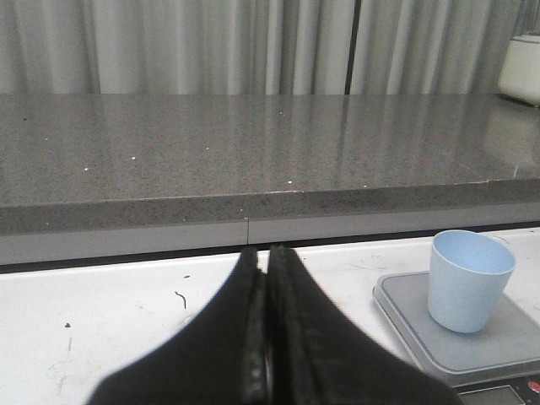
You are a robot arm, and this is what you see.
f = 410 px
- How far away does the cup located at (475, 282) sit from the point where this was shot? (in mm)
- 383 mm
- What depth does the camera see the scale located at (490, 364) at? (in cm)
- 38.9 cm
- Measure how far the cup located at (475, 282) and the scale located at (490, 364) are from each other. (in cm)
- 8.1 cm
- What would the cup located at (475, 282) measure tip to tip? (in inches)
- 4.0 in
